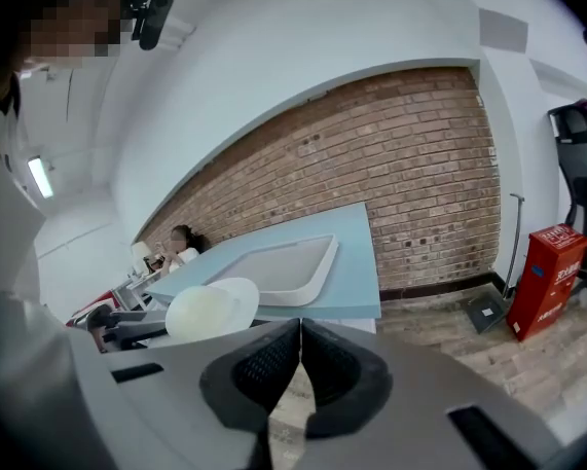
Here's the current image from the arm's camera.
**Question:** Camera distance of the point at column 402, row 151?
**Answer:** Approximately 0.676 m.

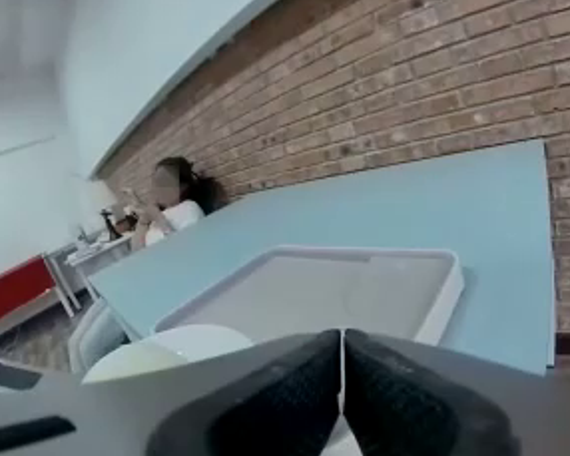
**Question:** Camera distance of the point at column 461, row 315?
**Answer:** Approximately 0.239 m.

